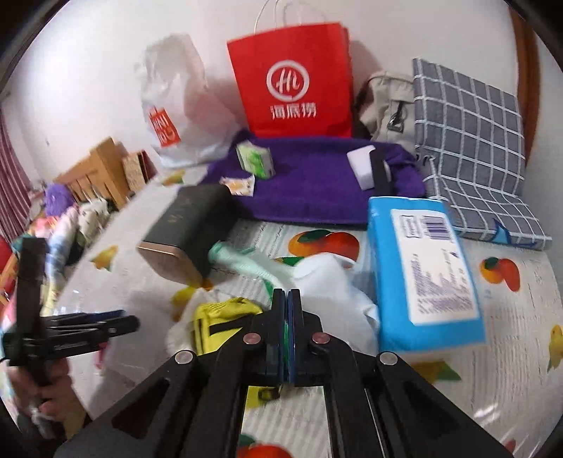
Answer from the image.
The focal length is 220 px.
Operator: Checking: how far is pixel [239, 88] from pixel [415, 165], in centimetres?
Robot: I get 37.5 centimetres.
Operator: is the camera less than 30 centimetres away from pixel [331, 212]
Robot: Yes
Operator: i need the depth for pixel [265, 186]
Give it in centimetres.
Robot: Approximately 34.8 centimetres.
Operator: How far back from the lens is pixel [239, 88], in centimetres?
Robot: Looks like 37.2 centimetres.
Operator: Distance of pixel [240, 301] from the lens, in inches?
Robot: Roughly 7.7 inches from the viewpoint.
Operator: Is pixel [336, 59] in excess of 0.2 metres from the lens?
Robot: Yes
